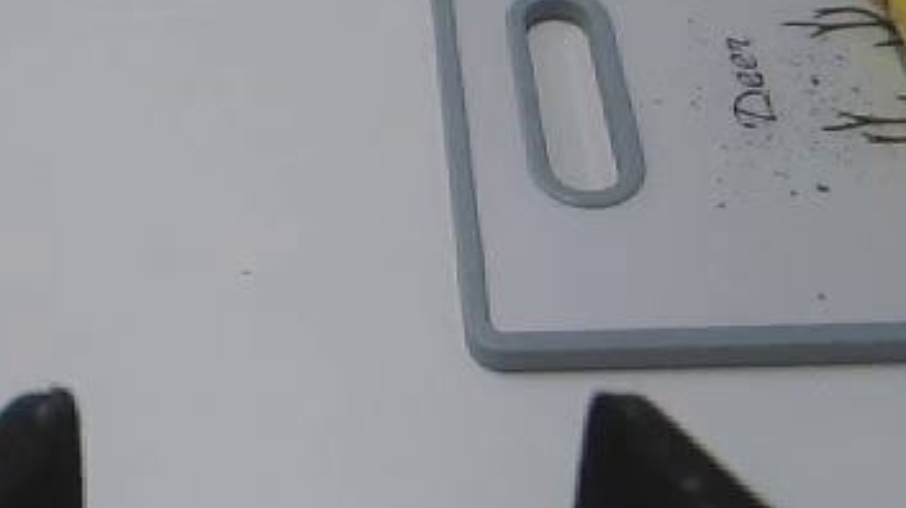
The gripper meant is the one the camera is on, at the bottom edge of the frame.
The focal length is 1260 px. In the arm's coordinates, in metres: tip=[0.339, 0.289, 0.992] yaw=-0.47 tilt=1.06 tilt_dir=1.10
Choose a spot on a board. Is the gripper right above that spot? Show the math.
Board: pixel (632, 268)
Going straight down, the gripper lands: below the image
Error right in the image ≈ 0.103 m
Error up in the image ≈ 0.188 m
Image right, in the arm's axes = (cos(yaw), sin(yaw)) = (cos(-0.47), sin(-0.47)) = (0.892, -0.453)
Image up, in the arm's axes = (-sin(yaw), cos(yaw)) = (0.453, 0.892)
Move = error right × image right + error up × image up = 0.103 × (0.892, -0.453) + 0.188 × (0.453, 0.892) = (0.177, 0.121) m
Goal = tip + move = (0.339, 0.289) + (0.177, 0.121) = (0.516, 0.410) m
Length of the move = √(0.177² + 0.121²) = 0.214 m
Lined up (within 0.02 m)? 0.214 ≥ 0.02, so no
